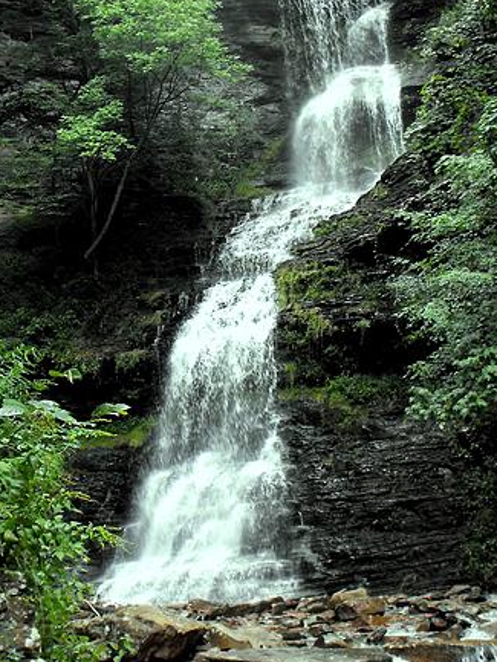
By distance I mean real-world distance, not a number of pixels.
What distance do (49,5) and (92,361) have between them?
9.31 m

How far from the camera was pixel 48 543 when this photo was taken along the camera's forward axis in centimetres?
449

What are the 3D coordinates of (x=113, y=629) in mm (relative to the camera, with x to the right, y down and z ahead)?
(-1261, 2778, 7969)

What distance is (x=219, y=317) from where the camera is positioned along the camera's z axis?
16.6m

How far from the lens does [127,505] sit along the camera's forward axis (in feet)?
49.4

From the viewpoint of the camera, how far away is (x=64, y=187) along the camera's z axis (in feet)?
67.4

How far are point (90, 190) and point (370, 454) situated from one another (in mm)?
10043

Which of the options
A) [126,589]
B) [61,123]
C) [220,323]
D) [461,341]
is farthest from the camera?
[61,123]

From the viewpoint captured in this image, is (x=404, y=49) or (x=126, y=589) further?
(x=404, y=49)

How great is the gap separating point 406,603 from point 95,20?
13.9 meters

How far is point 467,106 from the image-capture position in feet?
37.9

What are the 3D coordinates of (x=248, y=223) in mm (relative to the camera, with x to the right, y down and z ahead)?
(-11, -2493, 19652)

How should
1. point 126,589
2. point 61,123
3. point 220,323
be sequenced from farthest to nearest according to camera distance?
point 61,123 → point 220,323 → point 126,589

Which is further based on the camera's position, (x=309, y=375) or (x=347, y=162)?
(x=347, y=162)

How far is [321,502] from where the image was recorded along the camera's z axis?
13061 mm

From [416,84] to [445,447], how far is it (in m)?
10.8

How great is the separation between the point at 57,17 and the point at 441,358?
14.4 meters

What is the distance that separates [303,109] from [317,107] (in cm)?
75

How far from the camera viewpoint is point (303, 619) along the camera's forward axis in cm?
1026

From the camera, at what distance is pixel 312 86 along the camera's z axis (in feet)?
77.4

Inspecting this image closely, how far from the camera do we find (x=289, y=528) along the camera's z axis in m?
13.0

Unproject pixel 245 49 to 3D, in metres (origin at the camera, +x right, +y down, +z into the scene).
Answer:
(-0.10, -8.30, 24.81)

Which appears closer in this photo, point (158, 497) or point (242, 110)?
point (158, 497)
